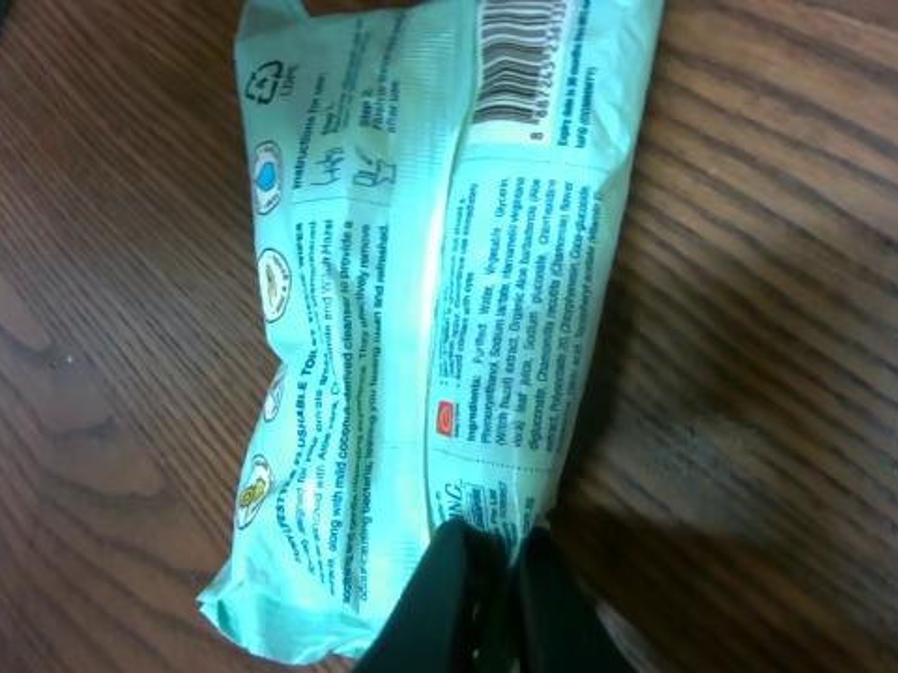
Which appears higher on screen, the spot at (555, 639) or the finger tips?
The finger tips
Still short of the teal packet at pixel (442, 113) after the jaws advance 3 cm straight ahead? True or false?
True
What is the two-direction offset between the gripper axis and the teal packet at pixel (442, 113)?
Left: 1.3 cm, then up: 6.2 cm
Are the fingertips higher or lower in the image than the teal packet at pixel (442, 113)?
Lower
